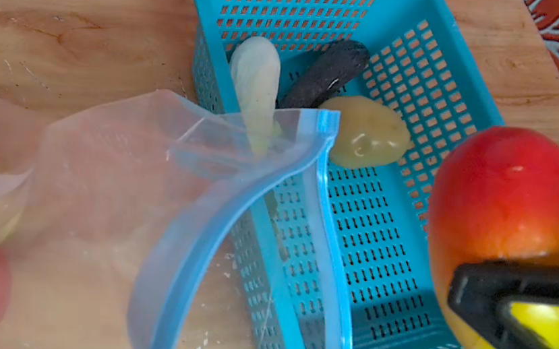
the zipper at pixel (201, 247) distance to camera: 90 mm
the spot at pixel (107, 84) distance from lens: 389 mm
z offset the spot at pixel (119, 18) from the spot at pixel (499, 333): 253 mm
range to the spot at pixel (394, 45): 517 mm
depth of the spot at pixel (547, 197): 170 mm
